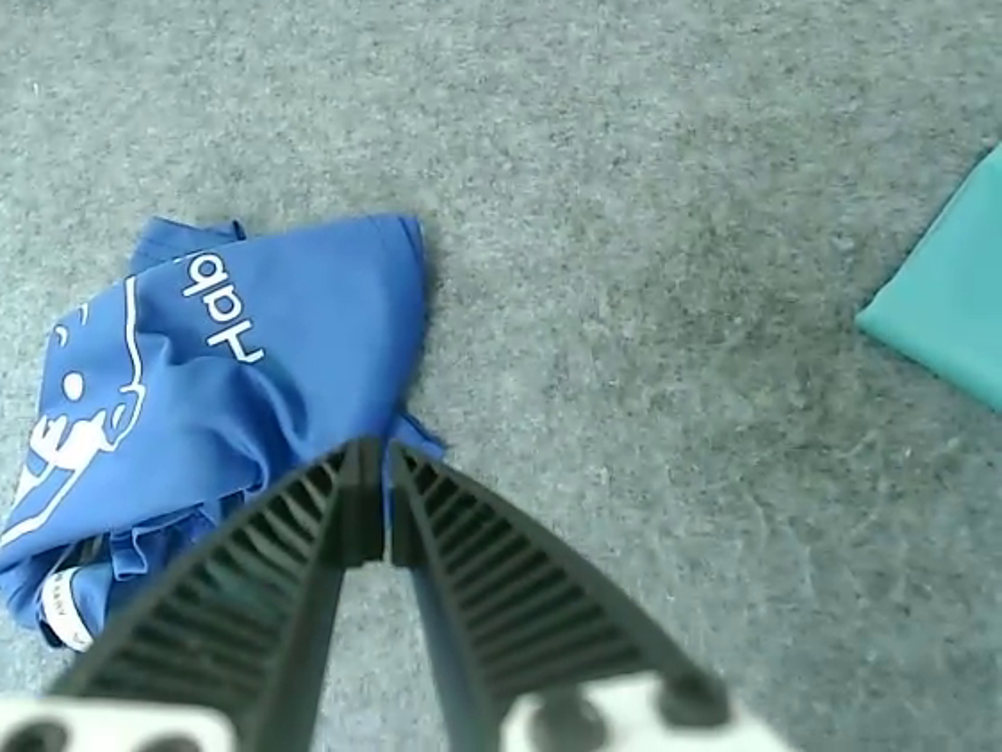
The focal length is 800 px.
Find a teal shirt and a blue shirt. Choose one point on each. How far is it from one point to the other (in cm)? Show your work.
Teal shirt: at (952, 326), depth ≈ 29.3 cm
Blue shirt: at (238, 367), depth ≈ 31.7 cm
Gap in the image plane ≈ 26.6 cm
Depth gap = 31.7 - 29.3 = 2.4 cm
Straight-line distance = sqrt(gap in the image plane^2 + depth gap^2) = sqrt(26.6^2 + 2.4^2) = 26.7 cm
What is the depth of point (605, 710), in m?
0.07
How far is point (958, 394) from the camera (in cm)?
29.2
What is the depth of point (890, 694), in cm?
27.3
